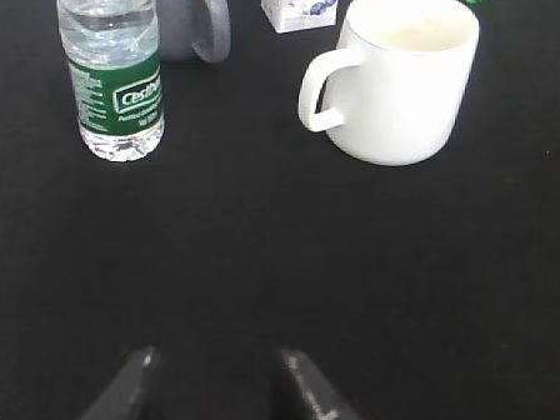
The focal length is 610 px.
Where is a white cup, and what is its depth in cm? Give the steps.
Location: (401, 70)
Edges: (326, 52), (462, 97)
Size in the image = sqrt((462 - 326)^2 + (97 - 52)^2) = 143 px
Physical size ≈ 9.4 cm
Distance = focal length * physical size / size in the image = 610 * 9.4 / 143 = 40.1 cm
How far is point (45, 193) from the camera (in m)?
0.40
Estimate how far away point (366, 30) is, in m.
0.40
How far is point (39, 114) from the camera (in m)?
0.45
